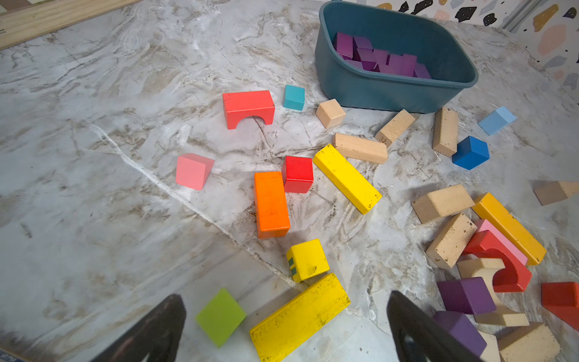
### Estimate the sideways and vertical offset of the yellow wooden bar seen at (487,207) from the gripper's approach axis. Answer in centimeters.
Move the gripper 26.2 cm right and 5.5 cm down.

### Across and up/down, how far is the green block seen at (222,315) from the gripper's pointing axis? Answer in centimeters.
Aligning the claw with the green block seen at (222,315) in the tool frame takes 5.2 cm left and 7.2 cm down.

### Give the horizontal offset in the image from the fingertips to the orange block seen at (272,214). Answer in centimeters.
Should be 1.3 cm left.

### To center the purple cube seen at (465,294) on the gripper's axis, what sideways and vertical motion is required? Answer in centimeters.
To line the gripper up with the purple cube seen at (465,294) in its own frame, it should move 17.3 cm right and 8.8 cm down.

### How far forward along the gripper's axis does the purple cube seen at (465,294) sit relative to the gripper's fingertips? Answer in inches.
Close to 2.7 in.

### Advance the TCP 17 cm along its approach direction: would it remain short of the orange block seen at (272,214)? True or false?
false

